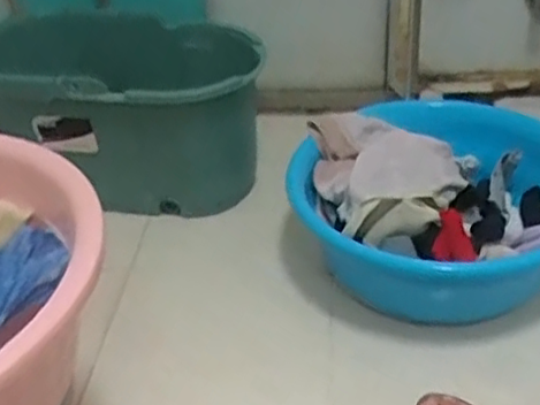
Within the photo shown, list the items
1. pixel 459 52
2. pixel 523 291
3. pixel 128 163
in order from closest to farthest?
1. pixel 523 291
2. pixel 128 163
3. pixel 459 52

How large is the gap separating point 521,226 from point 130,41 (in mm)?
645

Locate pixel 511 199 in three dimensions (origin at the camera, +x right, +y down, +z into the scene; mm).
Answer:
(351, -4, 1062)

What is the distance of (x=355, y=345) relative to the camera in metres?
0.934

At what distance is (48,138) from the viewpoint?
1.122 m

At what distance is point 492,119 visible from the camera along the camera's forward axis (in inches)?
41.64

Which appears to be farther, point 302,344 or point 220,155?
point 220,155

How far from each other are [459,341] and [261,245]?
346mm

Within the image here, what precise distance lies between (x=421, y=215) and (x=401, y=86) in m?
0.472

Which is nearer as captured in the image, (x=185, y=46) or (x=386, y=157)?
(x=386, y=157)

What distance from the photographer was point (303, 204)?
38.19 inches

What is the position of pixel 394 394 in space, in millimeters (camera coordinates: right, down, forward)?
(150, 232, 877)

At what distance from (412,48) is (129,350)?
723 millimetres

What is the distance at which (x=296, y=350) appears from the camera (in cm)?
93.7

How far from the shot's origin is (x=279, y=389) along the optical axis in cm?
88.9

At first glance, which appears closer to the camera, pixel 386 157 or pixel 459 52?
pixel 386 157

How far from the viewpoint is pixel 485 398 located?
34.24 inches

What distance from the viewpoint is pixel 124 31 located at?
1.155 m

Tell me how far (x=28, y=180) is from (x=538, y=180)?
0.696 m

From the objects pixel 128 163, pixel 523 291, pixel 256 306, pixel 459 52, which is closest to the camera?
pixel 523 291

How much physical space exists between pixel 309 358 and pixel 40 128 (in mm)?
530

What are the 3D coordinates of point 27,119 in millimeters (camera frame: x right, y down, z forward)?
(-357, -122, 1105)

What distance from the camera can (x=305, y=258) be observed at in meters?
1.061
